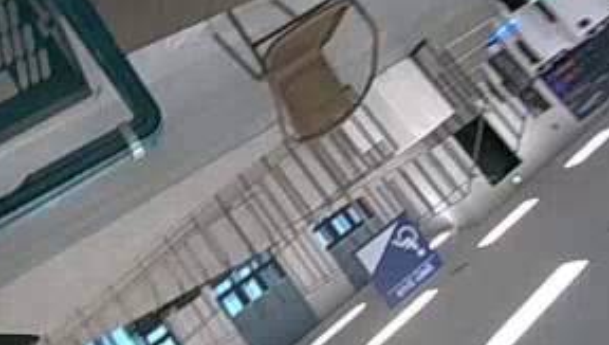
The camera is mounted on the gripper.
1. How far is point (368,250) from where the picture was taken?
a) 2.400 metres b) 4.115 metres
b
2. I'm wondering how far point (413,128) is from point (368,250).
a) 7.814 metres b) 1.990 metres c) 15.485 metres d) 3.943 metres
b
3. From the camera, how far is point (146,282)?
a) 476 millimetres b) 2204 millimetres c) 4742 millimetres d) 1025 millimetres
c
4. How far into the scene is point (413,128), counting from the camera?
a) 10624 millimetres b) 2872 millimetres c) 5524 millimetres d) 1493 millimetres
c
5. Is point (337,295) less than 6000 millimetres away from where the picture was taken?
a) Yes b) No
b
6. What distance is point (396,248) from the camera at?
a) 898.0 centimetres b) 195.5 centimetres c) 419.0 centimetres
c
